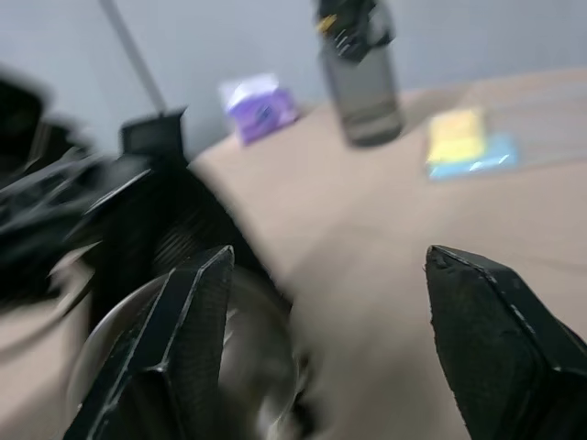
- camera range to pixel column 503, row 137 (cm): 34
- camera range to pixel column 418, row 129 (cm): 44
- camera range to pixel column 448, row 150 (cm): 36
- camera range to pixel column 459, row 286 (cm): 8
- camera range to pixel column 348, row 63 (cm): 42
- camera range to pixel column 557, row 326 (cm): 6
